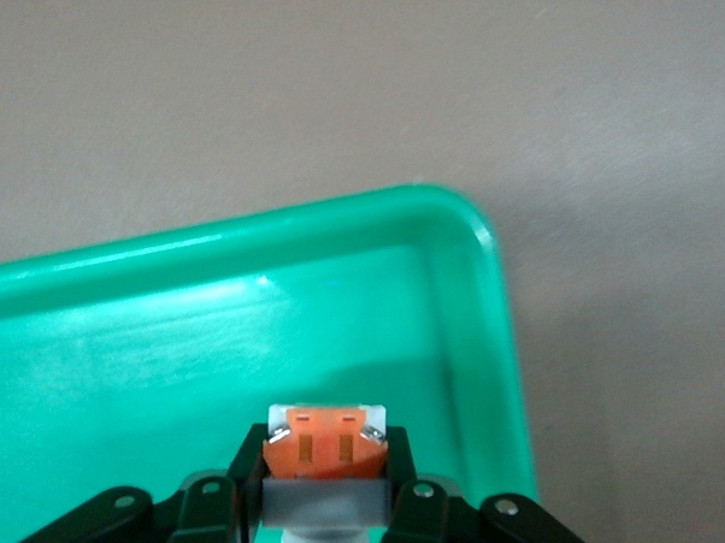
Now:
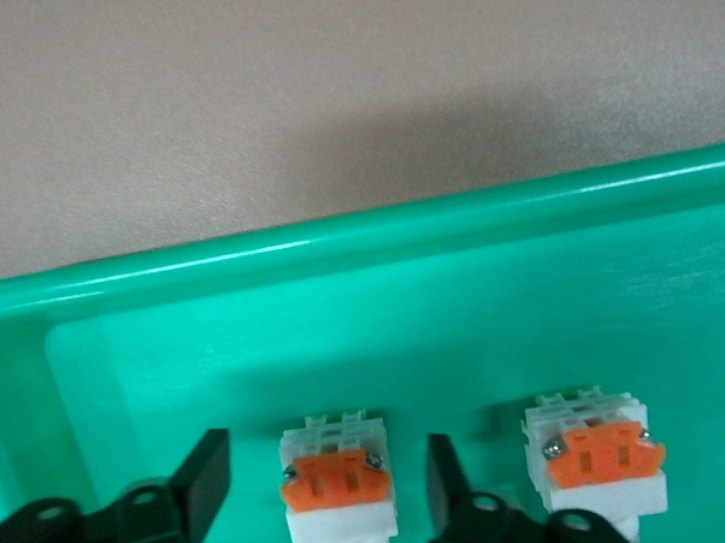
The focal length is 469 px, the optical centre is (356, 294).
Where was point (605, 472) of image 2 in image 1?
hidden
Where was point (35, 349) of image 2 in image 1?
out of view
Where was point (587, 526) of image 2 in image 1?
on the gripper
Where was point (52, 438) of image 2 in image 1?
out of view
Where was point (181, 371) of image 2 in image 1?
out of view
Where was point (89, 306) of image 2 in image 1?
out of view
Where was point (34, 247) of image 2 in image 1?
out of view
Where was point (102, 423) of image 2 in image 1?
out of view
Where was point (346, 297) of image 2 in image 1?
[16, 340]
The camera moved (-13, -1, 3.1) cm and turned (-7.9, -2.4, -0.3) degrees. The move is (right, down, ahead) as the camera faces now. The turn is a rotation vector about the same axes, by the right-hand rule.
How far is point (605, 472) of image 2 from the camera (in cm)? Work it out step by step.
Same point in image 1: hidden, so can't triangulate
Depth by eye ≈ 15.0 cm
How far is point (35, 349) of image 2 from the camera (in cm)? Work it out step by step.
Same point in image 1: out of view, so can't triangulate
Depth by eye ≈ 17.2 cm
